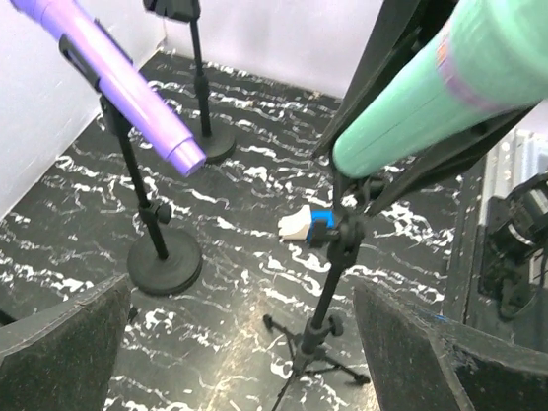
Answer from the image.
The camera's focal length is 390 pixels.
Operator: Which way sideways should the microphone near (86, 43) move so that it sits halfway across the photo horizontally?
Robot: Right
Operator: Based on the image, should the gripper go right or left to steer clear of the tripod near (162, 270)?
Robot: Right
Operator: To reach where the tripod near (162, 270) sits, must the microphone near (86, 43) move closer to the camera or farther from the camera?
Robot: Farther
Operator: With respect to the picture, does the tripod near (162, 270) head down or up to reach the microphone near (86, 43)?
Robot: Up
